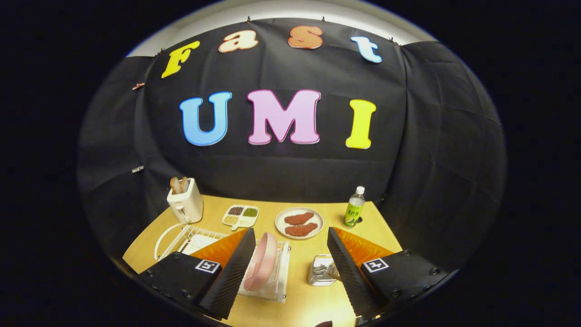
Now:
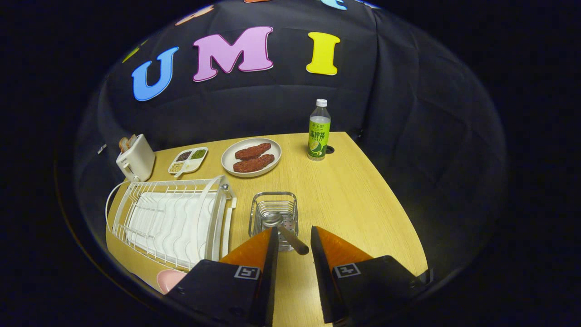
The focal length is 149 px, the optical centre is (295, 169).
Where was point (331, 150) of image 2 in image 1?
[360, 219]
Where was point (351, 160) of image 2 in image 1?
[374, 227]
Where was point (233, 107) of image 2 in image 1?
[283, 174]
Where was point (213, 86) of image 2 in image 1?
[266, 151]
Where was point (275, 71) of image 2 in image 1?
[320, 144]
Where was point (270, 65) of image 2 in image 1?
[317, 139]
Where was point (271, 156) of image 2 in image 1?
[315, 224]
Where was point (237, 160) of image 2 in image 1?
[287, 224]
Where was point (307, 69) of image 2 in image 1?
[347, 143]
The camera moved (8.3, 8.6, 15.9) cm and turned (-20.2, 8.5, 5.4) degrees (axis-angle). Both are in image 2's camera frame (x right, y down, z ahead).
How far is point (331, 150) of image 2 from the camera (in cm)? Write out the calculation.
Match in image 1: (360, 219)
Lens distortion: too large to triangulate
Depth by eye: about 51.0 cm
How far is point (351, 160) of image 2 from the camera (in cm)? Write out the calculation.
Match in image 1: (374, 227)
Lens distortion: too large to triangulate
Depth by eye: about 46.6 cm
